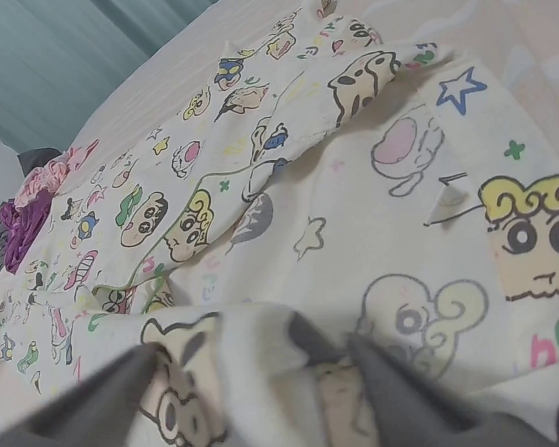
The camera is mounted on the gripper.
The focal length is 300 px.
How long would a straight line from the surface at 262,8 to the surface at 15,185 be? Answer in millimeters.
That's roughly 2759 mm.

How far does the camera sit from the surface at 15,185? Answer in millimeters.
It's 1988 mm away.

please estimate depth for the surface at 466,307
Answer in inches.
It's roughly 3 in from the lens.

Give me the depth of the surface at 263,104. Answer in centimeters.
23 cm.

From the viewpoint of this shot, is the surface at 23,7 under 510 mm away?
no

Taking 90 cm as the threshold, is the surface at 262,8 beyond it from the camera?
no

